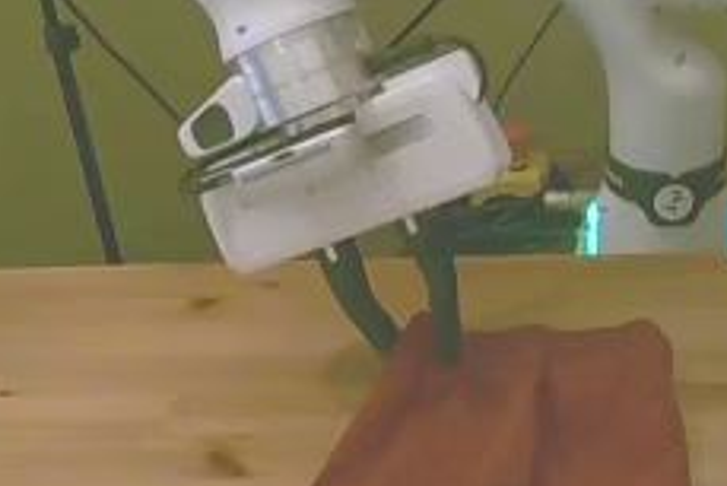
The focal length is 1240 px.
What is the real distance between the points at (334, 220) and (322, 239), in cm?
2.3
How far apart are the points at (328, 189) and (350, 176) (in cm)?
1.8
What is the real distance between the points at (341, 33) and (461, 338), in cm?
20.5
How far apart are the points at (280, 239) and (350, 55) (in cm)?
12.9
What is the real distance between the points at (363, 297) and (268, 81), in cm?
15.1
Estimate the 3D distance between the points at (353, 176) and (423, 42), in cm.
9.1
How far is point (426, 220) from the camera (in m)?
0.77
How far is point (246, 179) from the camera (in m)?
0.79
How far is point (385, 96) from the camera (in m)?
0.74
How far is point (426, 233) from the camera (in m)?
0.77
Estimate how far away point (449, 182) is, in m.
0.74
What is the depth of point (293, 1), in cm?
71.7
